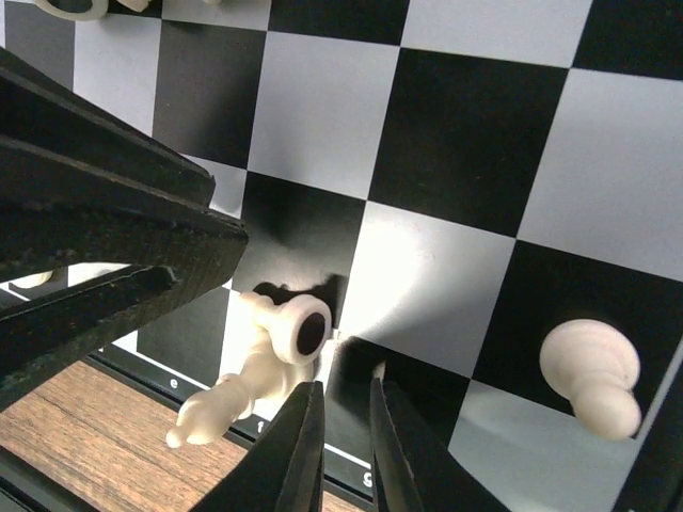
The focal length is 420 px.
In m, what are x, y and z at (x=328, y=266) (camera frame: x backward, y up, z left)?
(-0.098, -0.002, 0.003)

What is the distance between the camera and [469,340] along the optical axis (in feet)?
0.289

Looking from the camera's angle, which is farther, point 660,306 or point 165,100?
point 165,100

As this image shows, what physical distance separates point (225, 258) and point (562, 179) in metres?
0.066

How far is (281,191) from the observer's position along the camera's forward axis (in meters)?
0.099

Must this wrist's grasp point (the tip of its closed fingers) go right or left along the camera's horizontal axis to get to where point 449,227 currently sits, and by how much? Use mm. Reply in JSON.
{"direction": "right", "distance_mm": 21}

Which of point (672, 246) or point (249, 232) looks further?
point (249, 232)

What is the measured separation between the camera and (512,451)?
8.9 cm

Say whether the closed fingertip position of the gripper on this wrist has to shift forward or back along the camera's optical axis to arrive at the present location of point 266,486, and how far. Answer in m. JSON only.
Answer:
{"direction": "back", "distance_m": 0.042}

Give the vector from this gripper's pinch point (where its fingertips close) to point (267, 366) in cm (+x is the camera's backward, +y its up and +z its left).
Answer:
(-0.1, 0.9, 1.8)

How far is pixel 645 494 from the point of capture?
8.0cm

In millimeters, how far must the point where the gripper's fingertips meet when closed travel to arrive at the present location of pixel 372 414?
10

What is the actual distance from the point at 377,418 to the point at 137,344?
0.084 m

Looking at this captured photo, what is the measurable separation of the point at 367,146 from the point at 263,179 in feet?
0.090

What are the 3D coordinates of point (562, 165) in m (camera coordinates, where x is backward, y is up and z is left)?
(-0.076, 0.017, -0.041)

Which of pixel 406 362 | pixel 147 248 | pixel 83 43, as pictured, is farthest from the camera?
pixel 83 43

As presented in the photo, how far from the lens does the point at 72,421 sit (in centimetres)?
17.8

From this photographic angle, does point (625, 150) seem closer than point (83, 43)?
Yes

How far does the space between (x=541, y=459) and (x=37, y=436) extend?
0.701ft

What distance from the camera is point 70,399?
0.577ft

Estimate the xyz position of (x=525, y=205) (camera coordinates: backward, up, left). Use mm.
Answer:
(-79, 10, -36)

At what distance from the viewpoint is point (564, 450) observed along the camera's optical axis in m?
0.085

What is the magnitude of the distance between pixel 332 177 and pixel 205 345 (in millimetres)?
61

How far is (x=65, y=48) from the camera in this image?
0.389 feet

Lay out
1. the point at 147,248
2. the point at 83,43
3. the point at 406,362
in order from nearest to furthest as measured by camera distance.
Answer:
1. the point at 147,248
2. the point at 406,362
3. the point at 83,43

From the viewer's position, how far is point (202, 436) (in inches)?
3.04
